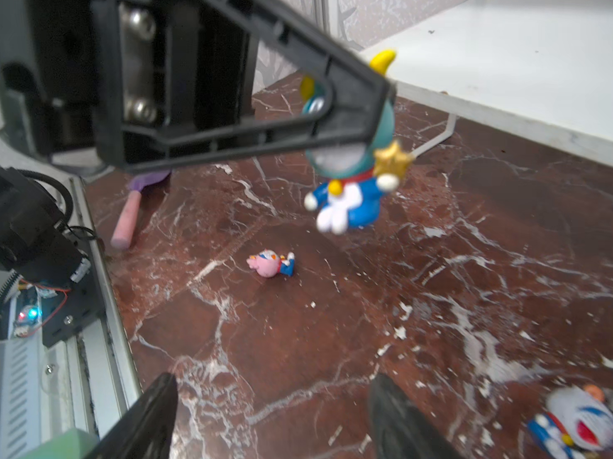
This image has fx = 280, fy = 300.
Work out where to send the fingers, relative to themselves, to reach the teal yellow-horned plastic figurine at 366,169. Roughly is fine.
32 mm right; 62 mm up; 23 mm forward

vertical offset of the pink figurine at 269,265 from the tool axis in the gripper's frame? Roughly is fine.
89 mm down

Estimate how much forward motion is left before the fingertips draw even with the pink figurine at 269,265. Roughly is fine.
About 195 mm

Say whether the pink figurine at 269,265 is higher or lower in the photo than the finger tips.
Higher

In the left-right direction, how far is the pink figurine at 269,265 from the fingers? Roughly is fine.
4 mm right

